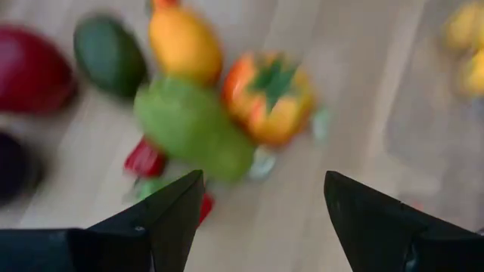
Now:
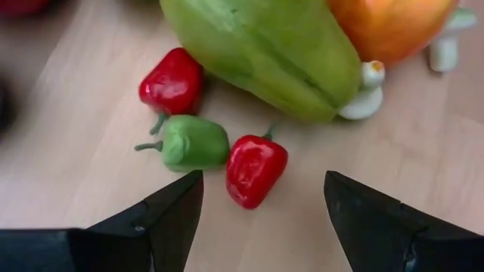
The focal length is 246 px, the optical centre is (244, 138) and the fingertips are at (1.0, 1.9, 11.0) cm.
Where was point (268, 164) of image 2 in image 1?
[203, 205]
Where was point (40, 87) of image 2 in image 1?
[60, 152]
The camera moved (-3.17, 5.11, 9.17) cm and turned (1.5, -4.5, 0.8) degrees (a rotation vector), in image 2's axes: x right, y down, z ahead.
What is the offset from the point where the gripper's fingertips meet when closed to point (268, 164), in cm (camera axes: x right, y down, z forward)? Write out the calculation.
Match in image 1: (203, 205)
Lens distortion: small
Corrected for the turn = (203, 205) rotated by (-1.5, 4.5, -0.8) degrees = (223, 212)
Parallax in y = 212 − 164 = 48 px
Pixels from centre = 212 − 138 = 74 px
Depth = (focal length × move down − pixels from centre × move ahead) ÷ parallax = (246 × 5.11 − 74 × 9.17) ÷ 48 = (1257.06 − 678.58) ÷ 48 = 578.48 ÷ 48 = 12.1 cm
Right of the camera = (x − centre x) × depth ÷ focal length = (268 − 244) × 12.1 ÷ 246 = 1.2 cm
Down from the camera = (y − centre y) × depth ÷ focal length = (164 − 138) × 12.1 ÷ 246 = 1.3 cm
From the fingertips = (right, down, depth) − fingertips = (1.2, 1.3, 12.1) − (1.0, 1.9, 11.0) = (0.2, -0.6, 1.1) cm
Between the fingers? maybe
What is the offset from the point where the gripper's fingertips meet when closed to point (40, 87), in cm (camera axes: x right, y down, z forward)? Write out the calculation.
Match in image 1: (60, 152)
Lens distortion: small
Corrected for the turn = (60, 152) rotated by (-1.5, 4.5, -0.8) degrees = (88, 160)
Parallax in y = 160 − 87 = 73 px
Pixels from centre = 160 − 138 = 22 px
Depth = (focal length × move down − pixels from centre × move ahead) ÷ parallax = (246 × 5.11 − 22 × 9.17) ÷ 73 = (1257.06 − 201.74) ÷ 73 = 1055.32 ÷ 73 = 14.5 cm
Right of the camera ≈ -12.2 cm
Down from the camera ≈ -3.1 cm
From the fingertips = (right, down, depth) − fingertips = (-12.2, -3.1, 14.5) − (1.0, 1.9, 11.0) = (-13.2, -5.0, 3.5) cm
Between the fingers? no
